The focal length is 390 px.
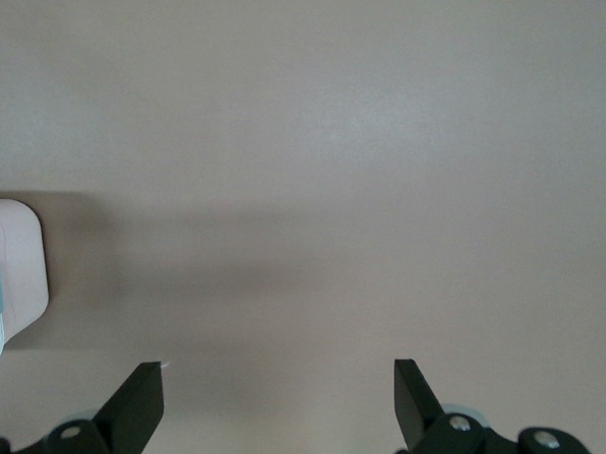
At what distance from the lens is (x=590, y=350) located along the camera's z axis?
61.9 cm

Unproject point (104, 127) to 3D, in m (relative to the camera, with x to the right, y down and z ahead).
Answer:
(-0.293, -0.147, 0.577)

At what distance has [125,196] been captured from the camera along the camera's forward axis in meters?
0.594

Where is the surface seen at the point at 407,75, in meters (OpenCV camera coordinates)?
(0.148, -0.215, 0.554)

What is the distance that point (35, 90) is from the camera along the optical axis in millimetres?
570

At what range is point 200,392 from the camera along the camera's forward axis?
647 mm

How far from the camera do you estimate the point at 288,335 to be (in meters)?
0.626

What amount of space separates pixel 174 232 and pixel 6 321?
9.47 inches

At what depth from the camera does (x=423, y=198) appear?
584 millimetres

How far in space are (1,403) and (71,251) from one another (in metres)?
0.301

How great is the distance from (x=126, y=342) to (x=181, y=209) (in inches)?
9.45

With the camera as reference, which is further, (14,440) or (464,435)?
(14,440)

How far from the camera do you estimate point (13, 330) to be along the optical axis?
53.5cm

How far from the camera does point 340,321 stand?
2.036 ft

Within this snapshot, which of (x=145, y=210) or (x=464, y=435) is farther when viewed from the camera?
(x=145, y=210)

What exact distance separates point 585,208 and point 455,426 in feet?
2.020

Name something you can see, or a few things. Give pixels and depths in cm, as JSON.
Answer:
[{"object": "table", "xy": [279, 377], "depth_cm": 64.0}, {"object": "box", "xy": [7, 274], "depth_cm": 50.8}]

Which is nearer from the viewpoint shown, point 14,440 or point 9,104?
point 9,104
